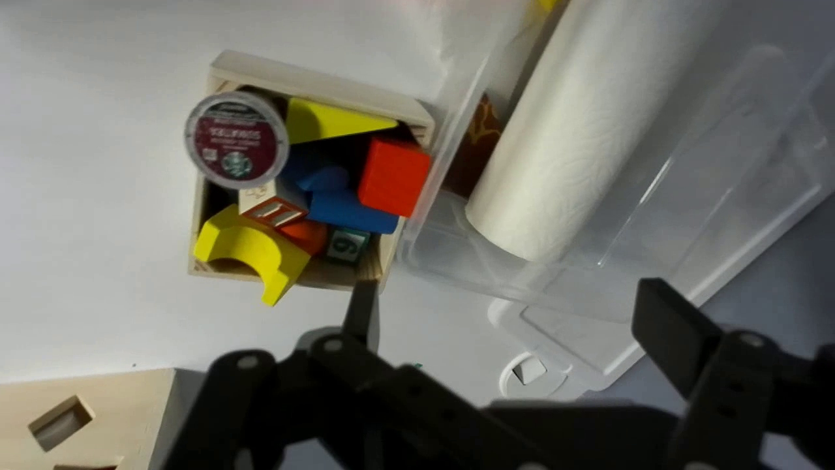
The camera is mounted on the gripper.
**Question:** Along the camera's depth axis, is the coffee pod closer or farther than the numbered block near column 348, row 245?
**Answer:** Closer.

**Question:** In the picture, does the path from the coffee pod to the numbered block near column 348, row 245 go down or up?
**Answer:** Down.

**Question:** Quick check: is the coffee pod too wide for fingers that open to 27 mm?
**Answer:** Yes.

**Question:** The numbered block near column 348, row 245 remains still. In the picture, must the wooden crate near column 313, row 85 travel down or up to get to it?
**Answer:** Down.

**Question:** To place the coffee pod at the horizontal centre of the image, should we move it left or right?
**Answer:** Right.

